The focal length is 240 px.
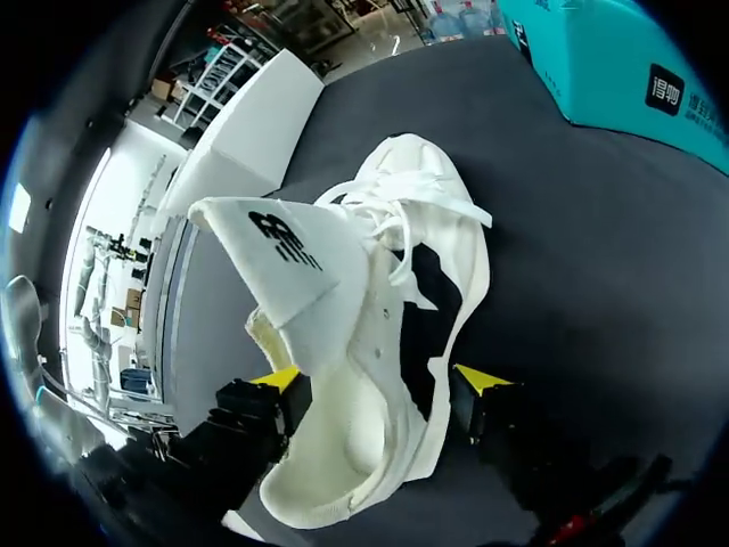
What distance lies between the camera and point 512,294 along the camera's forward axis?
0.15 metres

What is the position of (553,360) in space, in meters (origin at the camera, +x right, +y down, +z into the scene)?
(0.119, 0.056, 0.128)

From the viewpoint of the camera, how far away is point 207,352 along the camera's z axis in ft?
1.20

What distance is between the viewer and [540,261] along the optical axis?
14.8 cm

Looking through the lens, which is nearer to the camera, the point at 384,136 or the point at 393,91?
the point at 384,136

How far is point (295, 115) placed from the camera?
341 mm

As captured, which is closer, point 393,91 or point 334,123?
point 393,91

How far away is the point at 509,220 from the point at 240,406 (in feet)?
0.66

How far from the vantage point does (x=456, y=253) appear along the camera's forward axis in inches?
5.38

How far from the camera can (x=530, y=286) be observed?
0.486 feet

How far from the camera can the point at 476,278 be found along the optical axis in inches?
6.01

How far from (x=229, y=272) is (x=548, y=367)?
0.46 metres

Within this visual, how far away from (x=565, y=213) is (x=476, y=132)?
122mm

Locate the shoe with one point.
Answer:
[377,342]

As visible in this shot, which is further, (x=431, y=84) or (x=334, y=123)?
(x=334, y=123)

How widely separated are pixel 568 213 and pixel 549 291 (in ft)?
0.22

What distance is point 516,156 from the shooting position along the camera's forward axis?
0.563 ft

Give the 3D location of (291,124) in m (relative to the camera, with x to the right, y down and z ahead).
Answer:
(-0.160, -0.275, 0.336)
